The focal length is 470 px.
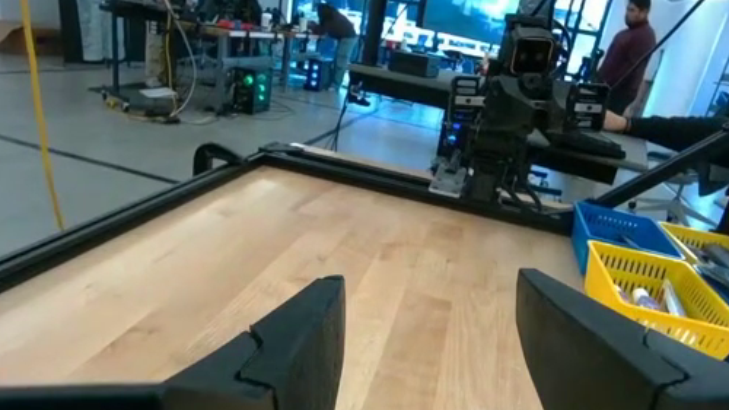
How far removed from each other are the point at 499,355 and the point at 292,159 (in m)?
0.505

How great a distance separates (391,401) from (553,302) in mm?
276

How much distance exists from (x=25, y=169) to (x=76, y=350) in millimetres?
3064

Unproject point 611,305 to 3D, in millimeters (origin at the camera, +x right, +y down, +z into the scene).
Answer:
(227, 92, 421)

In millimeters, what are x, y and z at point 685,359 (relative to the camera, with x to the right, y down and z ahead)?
(44, 21, 63)

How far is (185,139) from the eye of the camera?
12.761 feet

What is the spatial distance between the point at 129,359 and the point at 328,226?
0.307m

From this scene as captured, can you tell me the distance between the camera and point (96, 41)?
18.221 ft

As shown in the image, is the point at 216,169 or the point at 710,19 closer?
the point at 216,169

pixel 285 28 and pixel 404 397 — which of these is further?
pixel 285 28

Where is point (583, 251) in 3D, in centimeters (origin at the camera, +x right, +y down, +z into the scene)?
(27.5, 5.8, 57.9)

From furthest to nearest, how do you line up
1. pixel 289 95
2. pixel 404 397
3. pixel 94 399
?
pixel 289 95, pixel 404 397, pixel 94 399

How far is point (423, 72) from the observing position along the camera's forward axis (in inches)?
48.28

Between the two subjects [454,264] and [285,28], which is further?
[285,28]

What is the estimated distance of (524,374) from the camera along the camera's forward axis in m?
0.381

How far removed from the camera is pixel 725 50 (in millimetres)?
3956

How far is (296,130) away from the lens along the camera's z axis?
4.707 meters

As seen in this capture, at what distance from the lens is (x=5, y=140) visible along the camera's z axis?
127.48 inches

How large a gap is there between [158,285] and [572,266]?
0.486m

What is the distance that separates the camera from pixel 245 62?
5056 millimetres

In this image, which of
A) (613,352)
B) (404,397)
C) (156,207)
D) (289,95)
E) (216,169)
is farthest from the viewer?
(289,95)

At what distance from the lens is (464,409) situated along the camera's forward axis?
0.336 metres

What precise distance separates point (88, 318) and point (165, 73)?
506.6 centimetres
